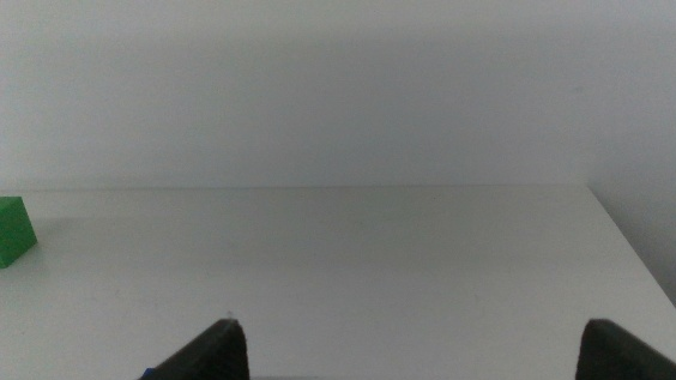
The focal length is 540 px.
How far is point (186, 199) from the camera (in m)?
0.644
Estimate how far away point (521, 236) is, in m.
0.555
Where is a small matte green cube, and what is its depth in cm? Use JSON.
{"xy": [17, 233], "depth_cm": 52.9}
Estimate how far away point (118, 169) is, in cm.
68.2
